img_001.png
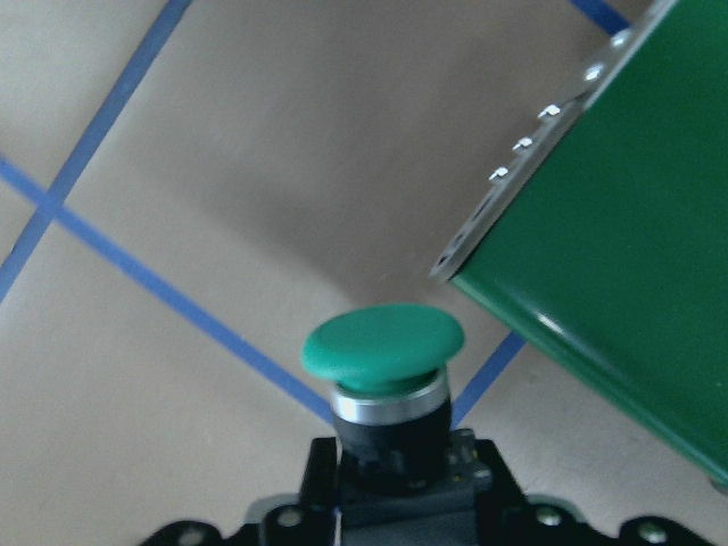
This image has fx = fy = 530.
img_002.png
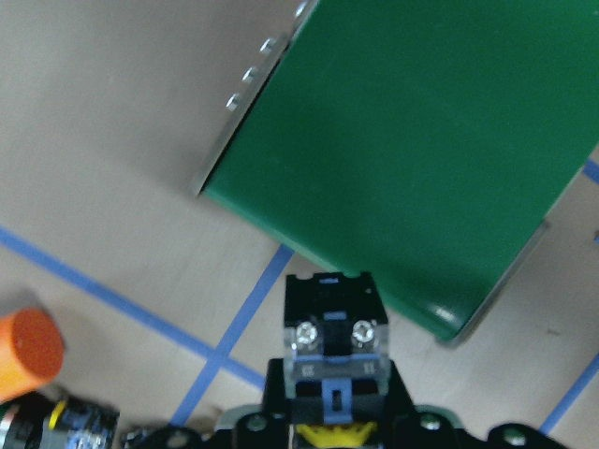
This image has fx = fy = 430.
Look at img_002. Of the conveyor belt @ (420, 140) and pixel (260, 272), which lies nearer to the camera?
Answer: The conveyor belt @ (420, 140).
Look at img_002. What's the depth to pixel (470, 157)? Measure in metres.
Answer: About 0.206 m.
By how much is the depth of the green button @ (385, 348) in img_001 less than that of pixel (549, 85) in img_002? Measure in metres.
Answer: 0.059 m.
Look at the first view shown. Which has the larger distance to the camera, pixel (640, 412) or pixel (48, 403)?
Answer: Pixel (48, 403).
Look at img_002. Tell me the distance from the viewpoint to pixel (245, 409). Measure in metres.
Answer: About 0.127 m.
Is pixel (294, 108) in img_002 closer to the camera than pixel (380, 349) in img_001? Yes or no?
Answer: No.
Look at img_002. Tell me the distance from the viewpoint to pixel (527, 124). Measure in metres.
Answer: About 0.205 m.
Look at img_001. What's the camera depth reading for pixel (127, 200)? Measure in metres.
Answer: About 0.271 m.
